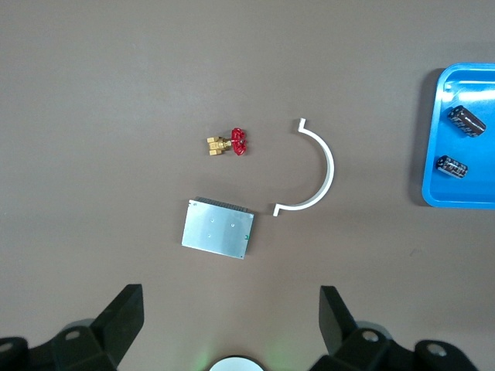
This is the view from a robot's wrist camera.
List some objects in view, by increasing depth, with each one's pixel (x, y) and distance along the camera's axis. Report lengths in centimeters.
- black cylindrical capacitor: [465, 120], 54.4 cm
- blue tray: [472, 86], 55.4 cm
- black cylindrical capacitor: [445, 164], 56.5 cm
- brass valve: [217, 145], 57.8 cm
- white curved handle: [327, 182], 58.2 cm
- silver metal box: [210, 226], 59.6 cm

